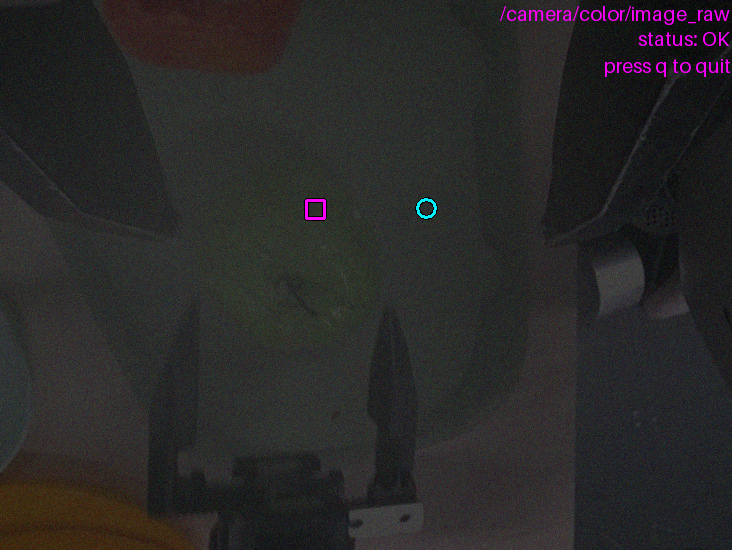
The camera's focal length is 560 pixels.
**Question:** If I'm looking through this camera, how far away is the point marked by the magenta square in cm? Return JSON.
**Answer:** {"value_cm": 19}

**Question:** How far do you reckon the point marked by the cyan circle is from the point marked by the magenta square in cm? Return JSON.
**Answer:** {"value_cm": 7}

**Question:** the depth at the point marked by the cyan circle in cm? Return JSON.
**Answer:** {"value_cm": 24}

